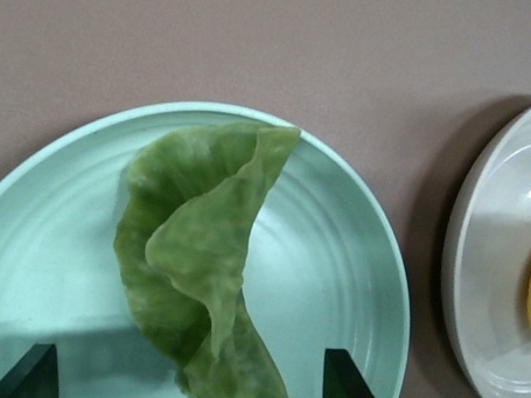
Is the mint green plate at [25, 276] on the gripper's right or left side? Looks like left.
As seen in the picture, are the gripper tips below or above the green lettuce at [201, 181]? The gripper tips appear below the green lettuce at [201, 181] in the picture.
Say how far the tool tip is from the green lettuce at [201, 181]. About 7.1 cm from the green lettuce at [201, 181].
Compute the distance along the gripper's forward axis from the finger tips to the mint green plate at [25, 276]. 0.6 cm more.
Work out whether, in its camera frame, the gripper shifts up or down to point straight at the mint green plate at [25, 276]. Up.
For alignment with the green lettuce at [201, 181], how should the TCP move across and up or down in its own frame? The gripper should go 0.3 cm to the right and 6.8 cm up.
